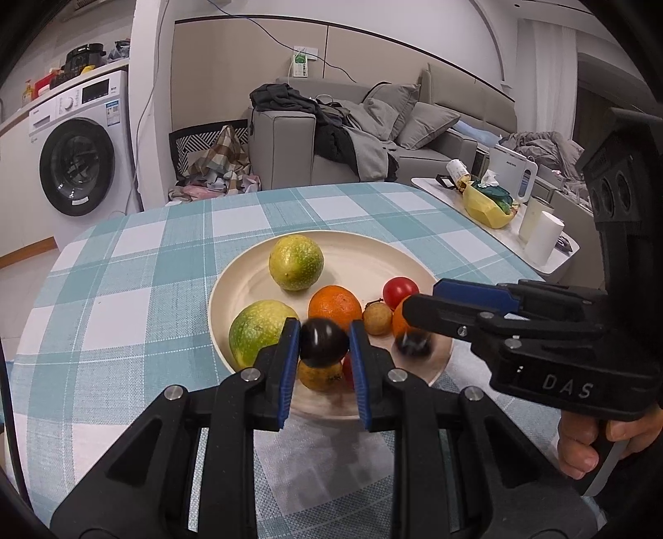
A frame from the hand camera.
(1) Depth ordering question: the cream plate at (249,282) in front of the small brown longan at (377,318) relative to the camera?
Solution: no
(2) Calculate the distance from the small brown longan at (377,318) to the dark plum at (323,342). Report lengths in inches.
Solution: 3.3 inches
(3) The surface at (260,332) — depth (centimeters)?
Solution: 13.8 centimeters
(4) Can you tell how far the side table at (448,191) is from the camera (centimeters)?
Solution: 80.6 centimeters
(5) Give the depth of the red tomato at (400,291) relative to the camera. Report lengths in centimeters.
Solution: 20.5 centimeters
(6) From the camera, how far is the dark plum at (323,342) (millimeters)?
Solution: 109 millimeters
